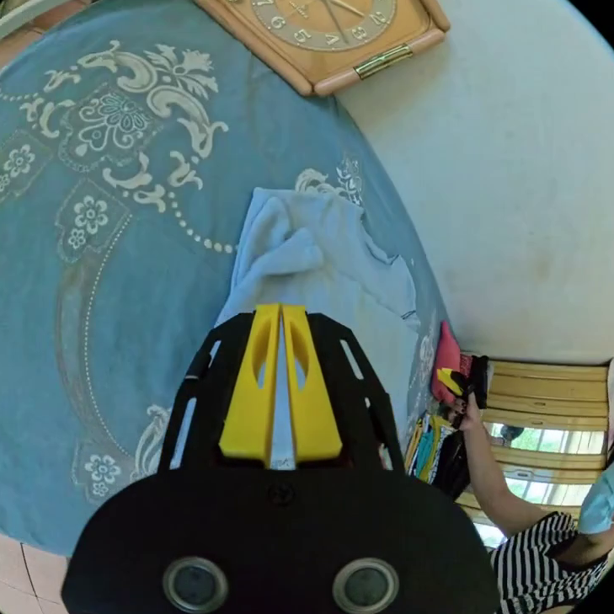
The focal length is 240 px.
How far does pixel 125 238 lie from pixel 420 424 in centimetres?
107.0

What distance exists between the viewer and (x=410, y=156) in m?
0.515

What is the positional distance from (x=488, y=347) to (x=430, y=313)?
95.4 centimetres

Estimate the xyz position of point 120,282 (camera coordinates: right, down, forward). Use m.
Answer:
(-0.167, -0.024, 0.169)

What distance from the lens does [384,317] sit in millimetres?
510

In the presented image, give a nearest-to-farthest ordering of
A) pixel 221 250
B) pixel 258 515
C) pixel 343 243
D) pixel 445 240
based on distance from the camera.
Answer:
1. pixel 258 515
2. pixel 221 250
3. pixel 343 243
4. pixel 445 240

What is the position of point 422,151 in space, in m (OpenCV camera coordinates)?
(0.301, -0.391, 0.488)

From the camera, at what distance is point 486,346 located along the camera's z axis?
1377 millimetres

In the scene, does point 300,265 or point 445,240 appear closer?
point 300,265

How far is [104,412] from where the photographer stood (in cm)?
15.1

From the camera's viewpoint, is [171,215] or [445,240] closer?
[171,215]

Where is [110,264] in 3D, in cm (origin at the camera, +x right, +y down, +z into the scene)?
(-17.4, -4.0, 16.2)

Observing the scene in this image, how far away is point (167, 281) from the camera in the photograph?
0.203 meters

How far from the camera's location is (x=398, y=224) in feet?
2.008

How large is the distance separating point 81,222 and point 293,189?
27.8 cm

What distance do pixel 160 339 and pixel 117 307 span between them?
0.169 feet

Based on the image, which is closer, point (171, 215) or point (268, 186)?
point (171, 215)

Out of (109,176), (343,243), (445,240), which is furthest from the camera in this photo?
(445,240)

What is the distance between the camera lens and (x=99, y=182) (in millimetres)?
146

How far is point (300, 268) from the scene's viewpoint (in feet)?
1.003

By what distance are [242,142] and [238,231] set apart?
0.419 feet

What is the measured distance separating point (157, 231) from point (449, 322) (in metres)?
1.418

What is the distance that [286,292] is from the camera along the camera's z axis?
301 millimetres
